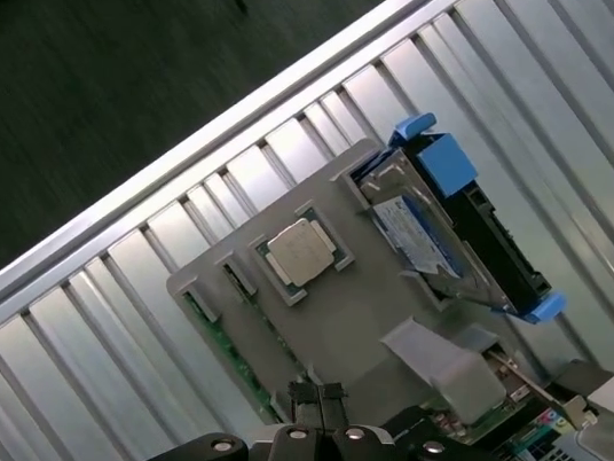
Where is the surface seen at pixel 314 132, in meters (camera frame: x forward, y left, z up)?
(0.384, -0.006, 0.083)

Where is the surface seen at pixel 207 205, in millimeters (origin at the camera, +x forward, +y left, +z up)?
(373, 82, 21)

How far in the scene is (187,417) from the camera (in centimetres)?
36.6

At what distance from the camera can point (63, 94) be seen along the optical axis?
3.952ft

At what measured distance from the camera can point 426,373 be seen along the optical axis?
271mm

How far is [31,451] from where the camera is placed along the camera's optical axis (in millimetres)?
358

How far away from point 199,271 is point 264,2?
3.654 feet

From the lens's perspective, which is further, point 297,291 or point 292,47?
point 292,47

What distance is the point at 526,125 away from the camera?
0.392 m

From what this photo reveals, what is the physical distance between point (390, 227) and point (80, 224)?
0.819ft

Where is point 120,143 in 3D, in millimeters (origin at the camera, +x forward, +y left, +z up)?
(1204, 505, 235)

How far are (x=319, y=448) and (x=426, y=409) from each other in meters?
0.262

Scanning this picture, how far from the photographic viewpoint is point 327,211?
36.9cm

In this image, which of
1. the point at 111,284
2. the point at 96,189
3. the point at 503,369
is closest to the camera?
the point at 503,369

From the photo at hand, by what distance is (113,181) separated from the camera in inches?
47.12

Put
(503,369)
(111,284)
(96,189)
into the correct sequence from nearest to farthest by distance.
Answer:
(503,369)
(111,284)
(96,189)

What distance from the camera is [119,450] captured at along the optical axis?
36.3 cm

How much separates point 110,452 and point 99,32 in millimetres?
1200

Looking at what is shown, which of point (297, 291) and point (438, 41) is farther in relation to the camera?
point (438, 41)

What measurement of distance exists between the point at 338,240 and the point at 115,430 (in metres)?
0.240

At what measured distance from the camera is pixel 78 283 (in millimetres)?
365

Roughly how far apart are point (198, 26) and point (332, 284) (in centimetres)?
110.9

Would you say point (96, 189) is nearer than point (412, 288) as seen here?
No
